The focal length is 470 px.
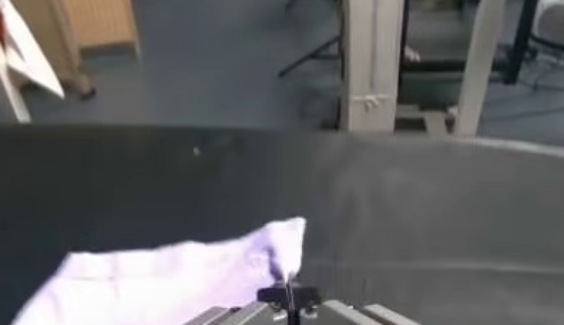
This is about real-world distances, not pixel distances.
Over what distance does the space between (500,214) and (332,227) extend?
0.107 metres

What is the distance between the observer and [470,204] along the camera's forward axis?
0.311 meters

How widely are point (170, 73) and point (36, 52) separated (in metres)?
1.332

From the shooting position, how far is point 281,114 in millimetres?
1998

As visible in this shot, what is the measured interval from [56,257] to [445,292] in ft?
0.775

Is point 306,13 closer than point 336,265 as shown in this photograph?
No

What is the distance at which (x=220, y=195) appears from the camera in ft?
1.087

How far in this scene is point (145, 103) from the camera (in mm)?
2148

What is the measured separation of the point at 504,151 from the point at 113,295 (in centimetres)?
29.0

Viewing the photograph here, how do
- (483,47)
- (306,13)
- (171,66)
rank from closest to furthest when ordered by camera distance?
(483,47) → (171,66) → (306,13)

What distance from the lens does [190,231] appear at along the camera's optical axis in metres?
0.304

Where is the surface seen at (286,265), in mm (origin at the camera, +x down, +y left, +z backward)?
(57, -3, -257)

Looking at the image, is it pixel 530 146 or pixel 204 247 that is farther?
pixel 530 146

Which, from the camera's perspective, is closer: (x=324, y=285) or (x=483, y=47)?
(x=324, y=285)

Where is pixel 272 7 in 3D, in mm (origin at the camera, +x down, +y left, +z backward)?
(-1010, 65, -3121)

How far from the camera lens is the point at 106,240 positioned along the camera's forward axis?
30.2 cm

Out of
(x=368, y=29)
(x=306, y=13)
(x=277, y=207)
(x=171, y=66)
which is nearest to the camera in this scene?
(x=277, y=207)

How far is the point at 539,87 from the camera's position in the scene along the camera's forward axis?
2058 millimetres

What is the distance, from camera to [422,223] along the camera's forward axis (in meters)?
0.300

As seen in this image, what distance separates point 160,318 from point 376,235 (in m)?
0.139

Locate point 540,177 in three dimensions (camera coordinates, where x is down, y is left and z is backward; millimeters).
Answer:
(11, -179, -330)

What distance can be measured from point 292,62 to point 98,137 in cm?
208.2

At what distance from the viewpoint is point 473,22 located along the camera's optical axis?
2688 millimetres
